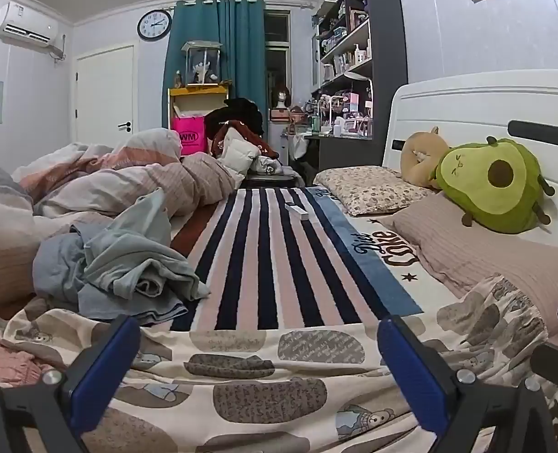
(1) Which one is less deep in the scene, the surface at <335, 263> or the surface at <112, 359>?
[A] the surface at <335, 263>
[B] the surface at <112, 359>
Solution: B
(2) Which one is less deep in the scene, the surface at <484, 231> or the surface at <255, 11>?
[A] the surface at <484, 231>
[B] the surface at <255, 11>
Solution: A
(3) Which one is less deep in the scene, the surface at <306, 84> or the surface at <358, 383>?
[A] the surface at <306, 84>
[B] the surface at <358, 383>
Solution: B
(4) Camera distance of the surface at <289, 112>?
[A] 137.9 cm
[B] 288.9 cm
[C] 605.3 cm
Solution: B
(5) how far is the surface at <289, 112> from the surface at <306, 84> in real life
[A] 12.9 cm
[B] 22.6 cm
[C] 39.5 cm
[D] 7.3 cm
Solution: C
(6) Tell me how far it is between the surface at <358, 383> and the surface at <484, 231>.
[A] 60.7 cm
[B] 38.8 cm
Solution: A
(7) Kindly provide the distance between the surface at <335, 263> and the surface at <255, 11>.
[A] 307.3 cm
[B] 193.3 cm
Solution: A
